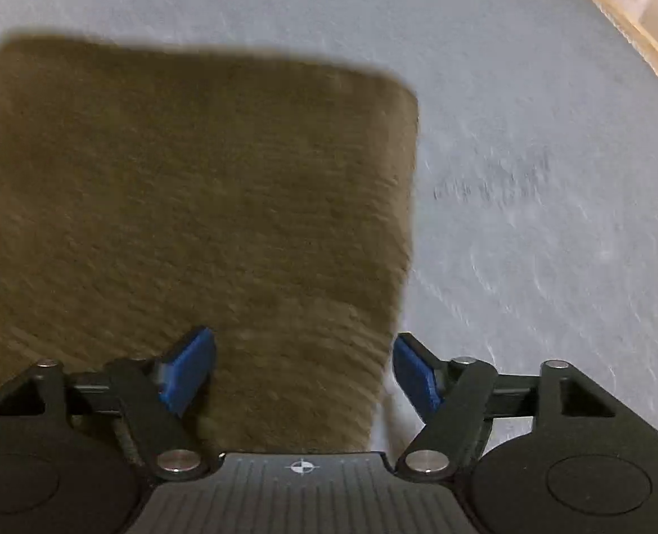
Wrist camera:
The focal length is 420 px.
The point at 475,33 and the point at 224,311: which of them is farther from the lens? The point at 475,33
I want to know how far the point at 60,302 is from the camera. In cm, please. 14.6 cm
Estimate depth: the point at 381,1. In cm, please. 51.2 cm
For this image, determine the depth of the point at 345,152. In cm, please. 20.2 cm
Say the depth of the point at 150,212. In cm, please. 17.8 cm
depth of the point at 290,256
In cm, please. 17.4 cm
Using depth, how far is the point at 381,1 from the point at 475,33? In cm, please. 14.4 cm
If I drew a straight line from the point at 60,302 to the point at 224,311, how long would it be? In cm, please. 6.9 cm
